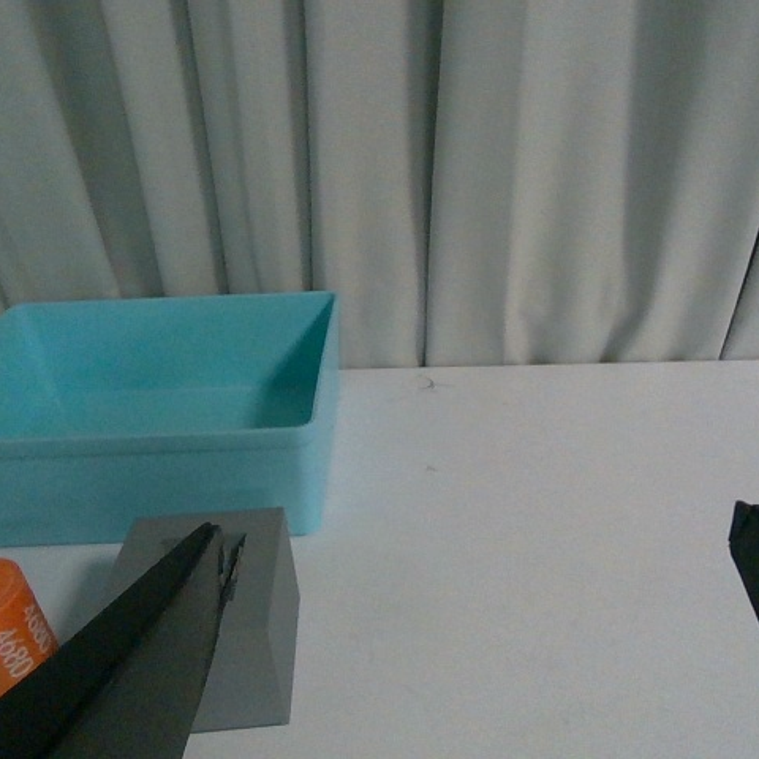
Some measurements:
Prompt: How much space is there between your fingertips and the rectangular-recess gray cube seen at <249, 688>? In centimeters, please.
Response: Approx. 27.7 cm.

